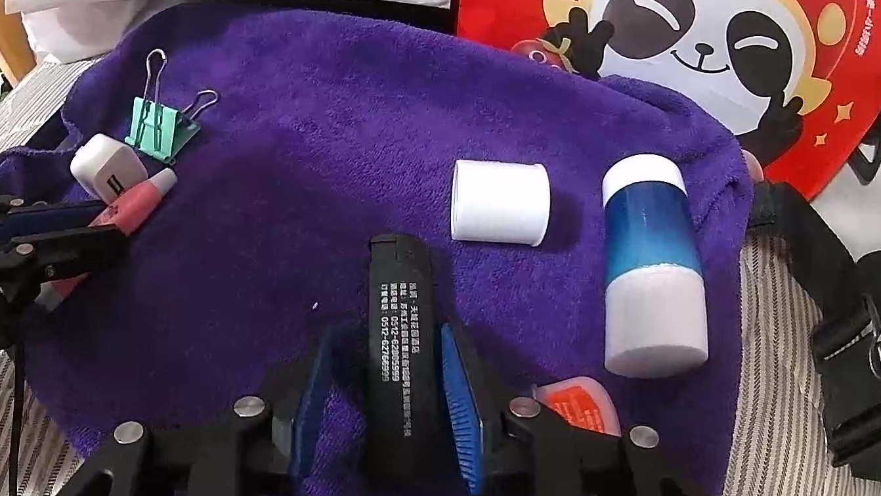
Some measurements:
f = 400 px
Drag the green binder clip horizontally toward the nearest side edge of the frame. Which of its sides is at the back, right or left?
right
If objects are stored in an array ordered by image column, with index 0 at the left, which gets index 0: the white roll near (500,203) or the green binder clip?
the green binder clip
